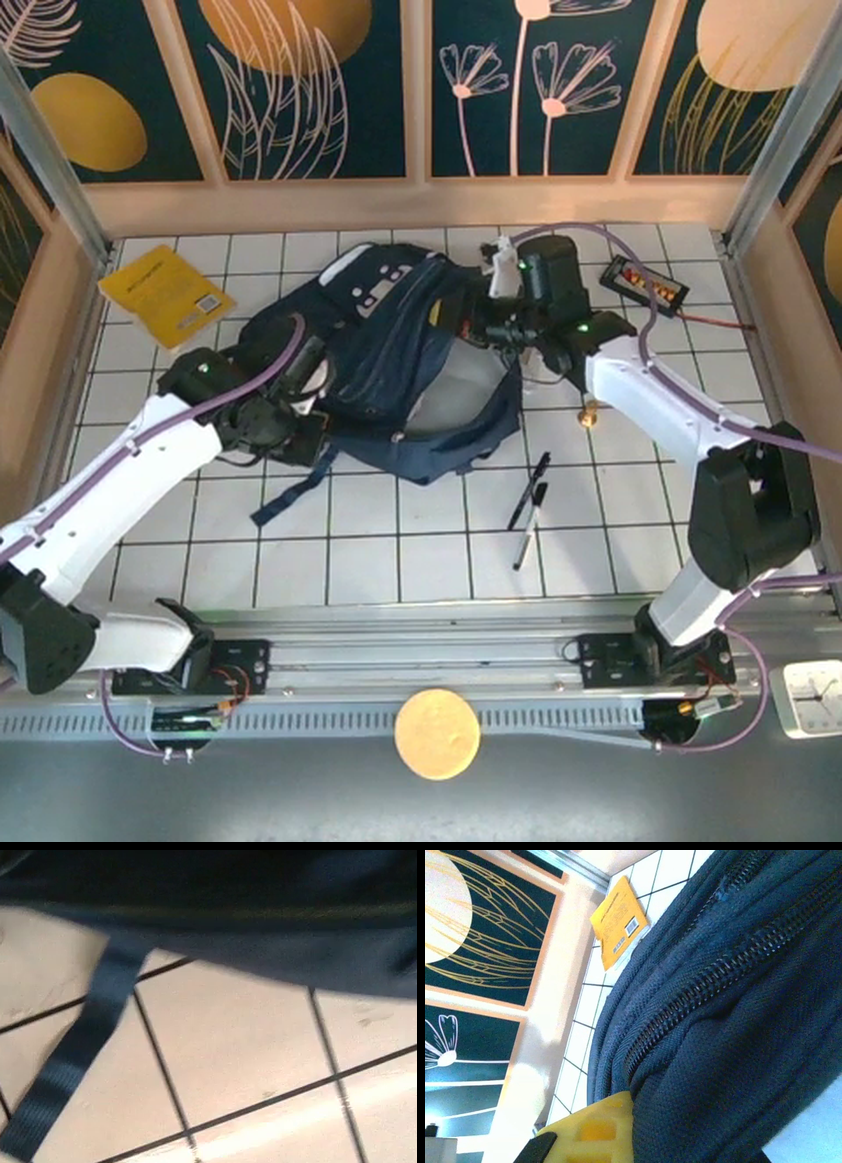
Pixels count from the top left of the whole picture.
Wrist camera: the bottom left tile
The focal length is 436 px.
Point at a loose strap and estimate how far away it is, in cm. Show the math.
Position in the image: (70, 1069)
Edge pixels: (13, 1158), (135, 944)
Size in the image = √((135 − 13)² + (1158 − 944)²) = 246 px
True size ≈ 15.1 cm
Depth = focal length × true size ÷ size in the image = 436 × 15.1 ÷ 246 = 26.8 cm
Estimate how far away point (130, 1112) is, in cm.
27.0
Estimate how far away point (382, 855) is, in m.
0.19
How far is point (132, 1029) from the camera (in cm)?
26.2
